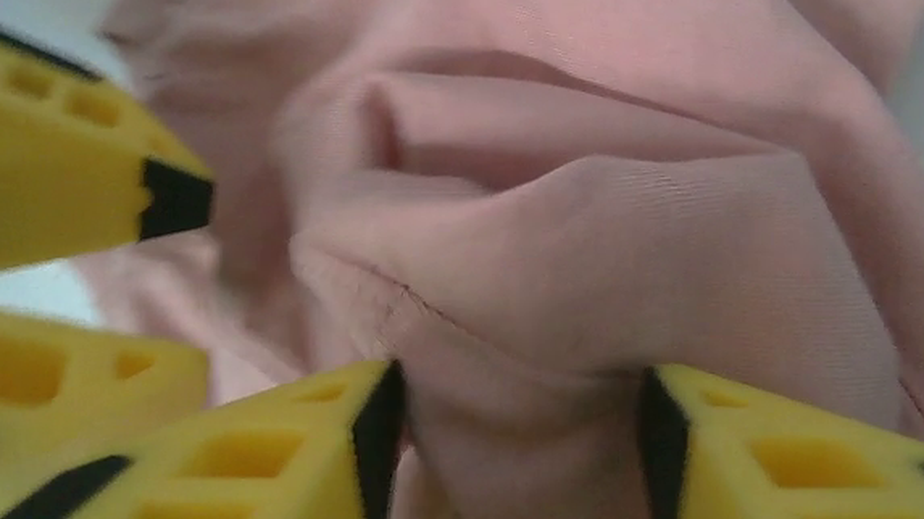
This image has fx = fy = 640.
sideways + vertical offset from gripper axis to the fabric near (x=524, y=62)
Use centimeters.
0.1 cm to the right; 3.2 cm up.

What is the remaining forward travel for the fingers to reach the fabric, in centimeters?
6.2 cm.

